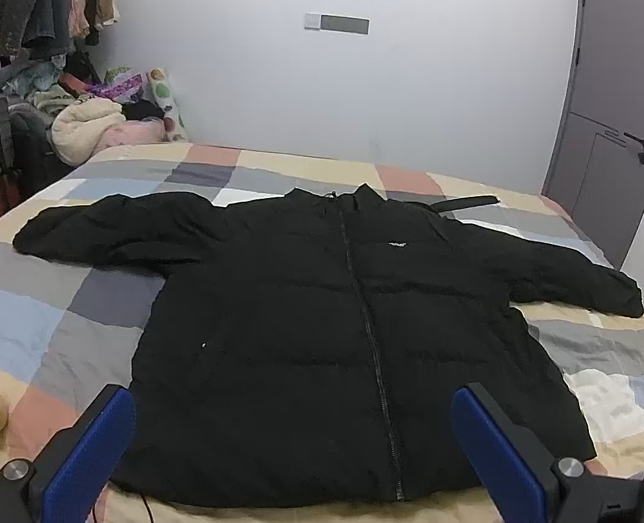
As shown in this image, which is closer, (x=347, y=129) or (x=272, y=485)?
(x=272, y=485)

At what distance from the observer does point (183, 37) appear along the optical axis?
1.836m

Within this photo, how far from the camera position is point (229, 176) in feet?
3.437

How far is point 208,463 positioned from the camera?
0.298m

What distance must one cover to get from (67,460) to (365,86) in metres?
2.176

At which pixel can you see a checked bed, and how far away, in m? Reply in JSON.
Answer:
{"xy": [9, 327], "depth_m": 0.446}

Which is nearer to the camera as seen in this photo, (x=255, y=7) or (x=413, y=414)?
(x=413, y=414)

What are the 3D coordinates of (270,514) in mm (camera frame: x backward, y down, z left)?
(-297, 236, 45)

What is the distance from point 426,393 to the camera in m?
0.385

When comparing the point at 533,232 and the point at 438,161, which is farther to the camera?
the point at 438,161

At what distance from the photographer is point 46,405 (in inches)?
13.99

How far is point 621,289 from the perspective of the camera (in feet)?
2.260

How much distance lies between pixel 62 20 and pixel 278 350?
5.997ft

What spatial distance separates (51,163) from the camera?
1678 millimetres

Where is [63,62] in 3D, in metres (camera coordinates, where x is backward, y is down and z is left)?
(-1.549, -1.139, 1.412)

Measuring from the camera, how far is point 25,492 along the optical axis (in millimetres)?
51

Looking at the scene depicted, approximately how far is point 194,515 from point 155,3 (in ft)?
7.977

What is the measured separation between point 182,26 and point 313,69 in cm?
82.1
